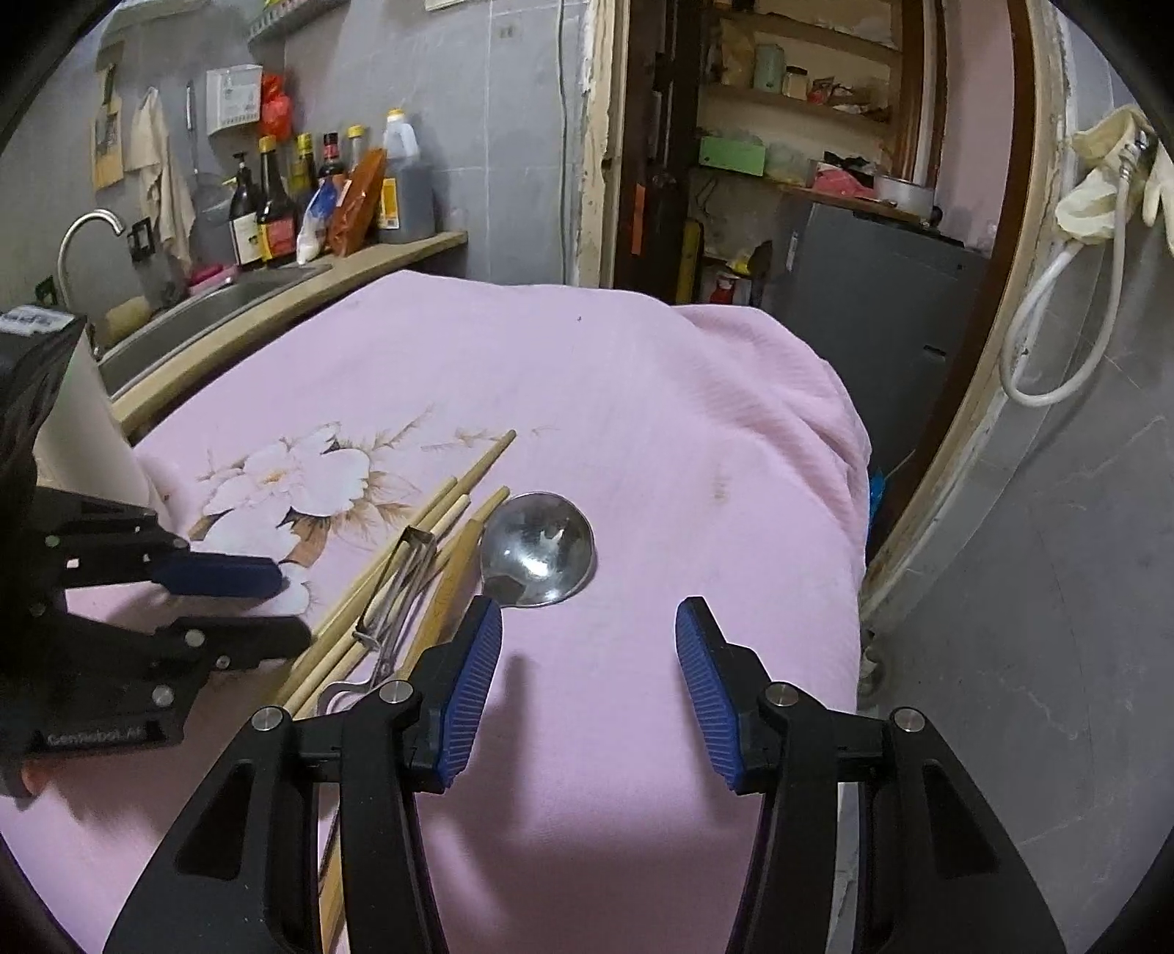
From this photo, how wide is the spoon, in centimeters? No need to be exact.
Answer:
4
